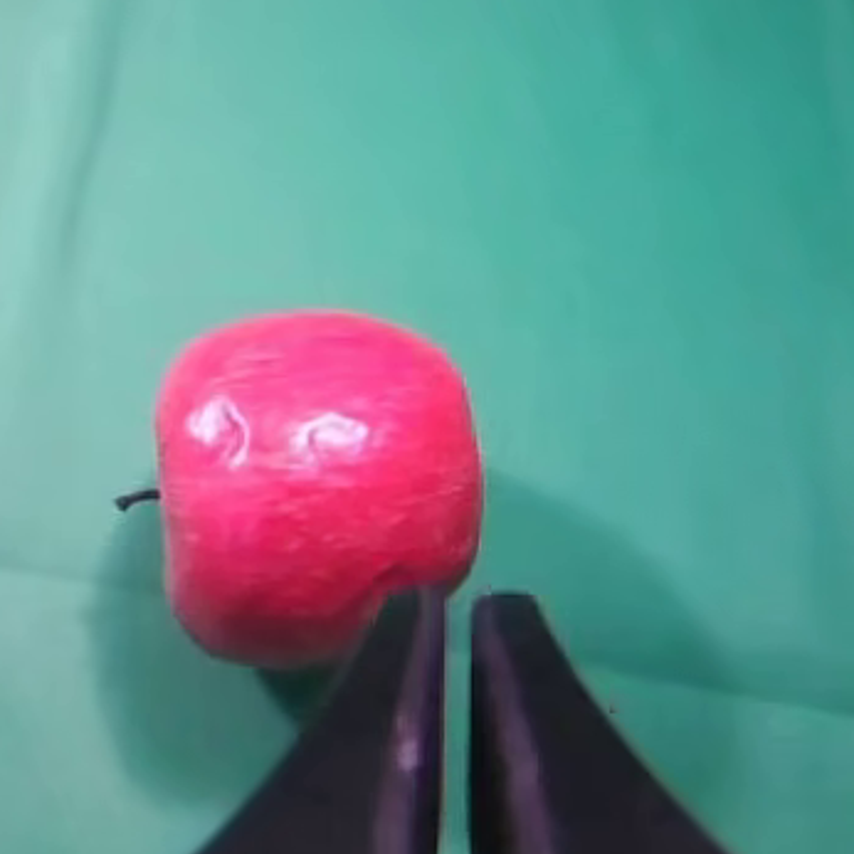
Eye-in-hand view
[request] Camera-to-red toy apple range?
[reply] 24.0cm
